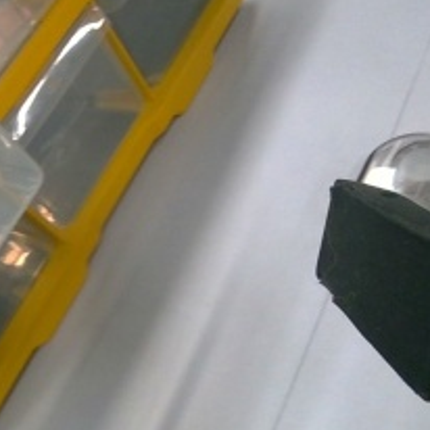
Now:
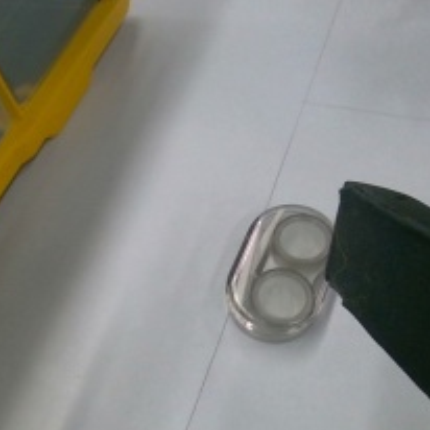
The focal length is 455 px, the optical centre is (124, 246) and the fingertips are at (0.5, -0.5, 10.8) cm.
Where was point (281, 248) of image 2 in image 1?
[401, 174]
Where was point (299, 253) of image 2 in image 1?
[420, 176]
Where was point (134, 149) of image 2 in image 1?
[254, 113]
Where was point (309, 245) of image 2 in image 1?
out of view
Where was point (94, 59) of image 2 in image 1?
[215, 42]
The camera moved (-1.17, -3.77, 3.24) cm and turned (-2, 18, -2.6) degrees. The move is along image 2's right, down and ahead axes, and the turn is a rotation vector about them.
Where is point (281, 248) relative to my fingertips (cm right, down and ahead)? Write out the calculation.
In image 1: (401, 174)
Lens distortion: small
Without the rotation = (401, 174) rotated by (2, -18, 2.6) degrees = (236, 176)
Disparity in y = 176 - 248 = -72 px
Pixels from centre = 176 - 246 = -70 px
Depth = (focal length * move down - pixels from centre * move ahead) / disparity = (455 * (-3.77) - (-70) * 3.24) / (-72) = (-1715.35 - (-226.8)) / (-72) = -1488.55 / (-72) = 20.7 cm
Right of the camera = (x - centre x) * depth / focal length = (281 - 124) * 20.7 / 455 = 7.1 cm
Down from the camera = (y - centre y) * depth / focal length = (248 - 246) * 20.7 / 455 = 0.1 cm
Offset = (right, down, depth) - fingertips = (7.1, 0.1, 20.7) - (0.5, -0.5, 10.8) = (6.6, 0.6, 9.9) cm
Would the fingertips close on that exact spot? no
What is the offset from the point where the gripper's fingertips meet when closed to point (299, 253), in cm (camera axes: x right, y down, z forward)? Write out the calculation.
In image 1: (420, 176)
Lens distortion: small
Without the rotation = (420, 176) rotated by (2, -18, 2.6) degrees = (250, 179)
Disparity in y = 179 - 253 = -74 px
Pixels from centre = 179 - 246 = -67 px
Depth = (focal length * move down - pixels from centre * move ahead) / disparity = (455 * (-3.77) - (-67) * 3.24) / (-74) = (-1715.35 - (-217.08)) / (-74) = -1498.27 / (-74) = 20.2 cm
Right of the camera = (x - centre x) * depth / focal length = (299 - 124) * 20.2 / 455 = 7.8 cm
Down from the camera = (y - centre y) * depth / focal length = (253 - 246) * 20.2 / 455 = 0.3 cm
Offset = (right, down, depth) - fingertips = (7.8, 0.3, 20.2) - (0.5, -0.5, 10.8) = (7.3, 0.8, 9.4) cm
Would the fingertips close on that exact spot? no
